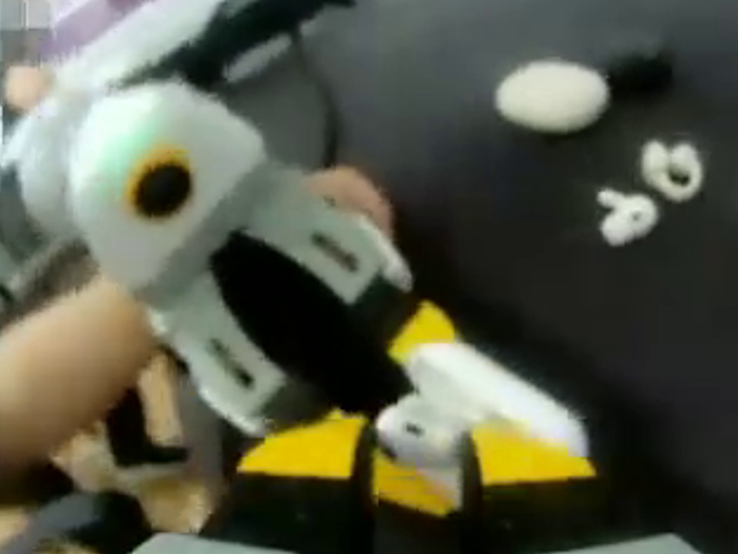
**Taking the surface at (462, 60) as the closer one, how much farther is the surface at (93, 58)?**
234 millimeters.

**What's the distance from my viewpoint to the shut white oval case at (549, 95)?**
241 millimeters.

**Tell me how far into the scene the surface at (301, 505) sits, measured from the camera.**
77 millimeters.

